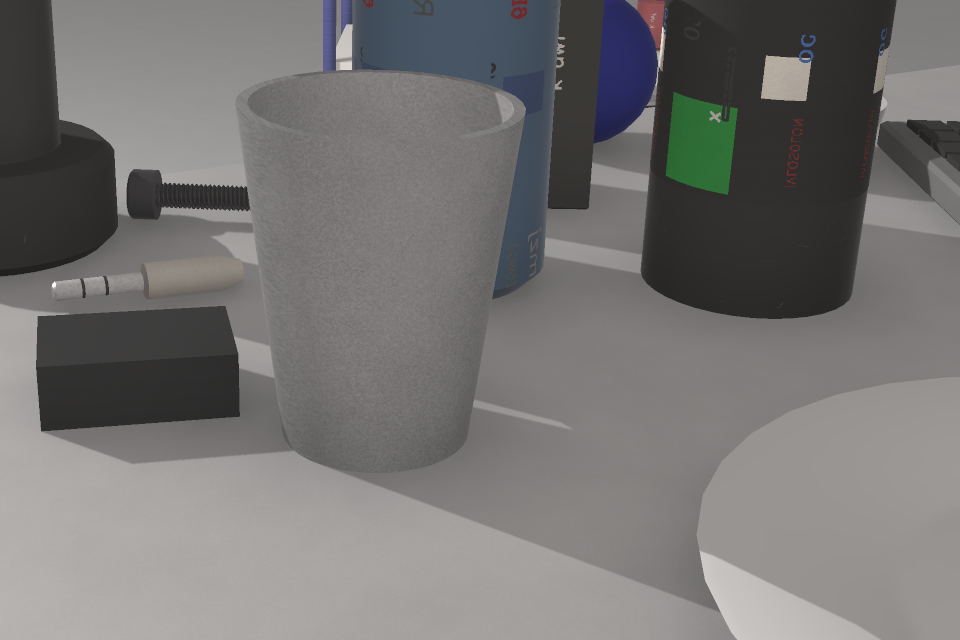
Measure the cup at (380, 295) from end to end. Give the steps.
Physical span ≈ 11.1 cm
Endpoints: (380, 70), (380, 472)
Span in the image = 472 − 70 = 402 px
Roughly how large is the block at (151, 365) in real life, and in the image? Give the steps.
Physical span ≈ 5.3 cm
Endpoints: (37, 374), (238, 359)
Span in the image = √((238 − 37)² + (374 − 359)²) = 202 px
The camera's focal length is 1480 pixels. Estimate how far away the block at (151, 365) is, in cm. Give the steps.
Distance from the camera = focal length × physical span / span in the image = 1480 × 5.3 / 202 = 38.8 cm
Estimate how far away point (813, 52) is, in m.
0.469
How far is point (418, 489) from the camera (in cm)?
38.4
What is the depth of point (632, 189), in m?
0.632
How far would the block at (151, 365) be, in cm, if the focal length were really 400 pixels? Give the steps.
Distance from the camera = focal length × physical span / span in the image = 400 × 5.3 / 202 = 10.5 cm
